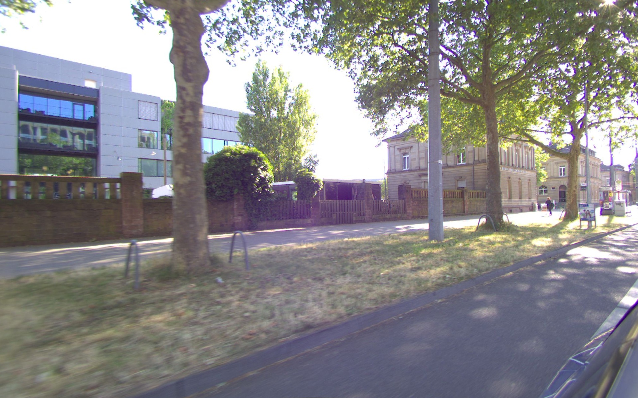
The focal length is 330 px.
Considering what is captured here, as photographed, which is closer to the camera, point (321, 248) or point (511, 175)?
point (321, 248)

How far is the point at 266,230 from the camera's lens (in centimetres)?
1614

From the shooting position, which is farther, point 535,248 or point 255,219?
point 255,219

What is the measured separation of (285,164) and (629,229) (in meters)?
23.0

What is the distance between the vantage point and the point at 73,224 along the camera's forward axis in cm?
1185

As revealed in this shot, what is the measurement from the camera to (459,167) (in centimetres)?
3674

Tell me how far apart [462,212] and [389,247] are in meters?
24.0

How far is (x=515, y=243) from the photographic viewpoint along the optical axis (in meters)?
10.0

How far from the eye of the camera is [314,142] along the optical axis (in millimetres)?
33496

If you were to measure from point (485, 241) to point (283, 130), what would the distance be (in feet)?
75.6

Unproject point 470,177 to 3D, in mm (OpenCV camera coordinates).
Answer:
(16918, -1844, 35936)

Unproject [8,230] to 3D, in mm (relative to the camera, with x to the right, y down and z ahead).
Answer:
(-9967, 1087, 10735)

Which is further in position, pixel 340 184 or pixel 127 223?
pixel 340 184

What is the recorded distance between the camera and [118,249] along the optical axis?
32.5 feet

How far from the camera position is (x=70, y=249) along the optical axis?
1009cm

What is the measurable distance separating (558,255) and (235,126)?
98.1 ft

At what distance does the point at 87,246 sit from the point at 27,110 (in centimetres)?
4085

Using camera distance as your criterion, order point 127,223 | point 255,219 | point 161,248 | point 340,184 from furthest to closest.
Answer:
point 340,184 > point 255,219 > point 127,223 > point 161,248

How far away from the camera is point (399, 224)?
1963 centimetres

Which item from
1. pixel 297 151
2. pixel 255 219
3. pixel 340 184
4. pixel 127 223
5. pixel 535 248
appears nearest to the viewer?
pixel 535 248

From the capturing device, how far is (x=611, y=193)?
34.1 meters

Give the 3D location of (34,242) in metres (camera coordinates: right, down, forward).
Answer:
(-9.38, 1.52, 11.03)

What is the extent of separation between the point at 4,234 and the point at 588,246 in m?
18.5
